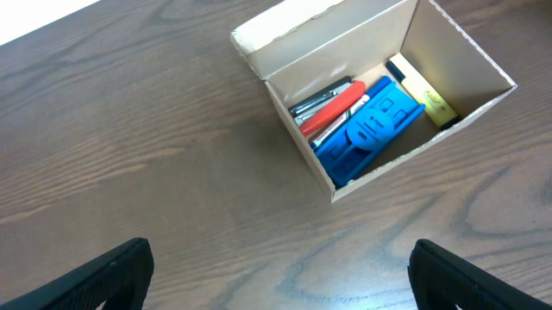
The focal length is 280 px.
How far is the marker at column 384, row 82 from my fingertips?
~32.4 centimeters.

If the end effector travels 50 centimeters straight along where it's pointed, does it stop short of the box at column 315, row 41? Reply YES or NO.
NO.

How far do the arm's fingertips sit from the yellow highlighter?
~32.9 centimeters.

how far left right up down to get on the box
Right by 3.8 centimeters, up by 5.1 centimeters.

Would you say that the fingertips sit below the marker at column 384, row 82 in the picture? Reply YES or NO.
YES.

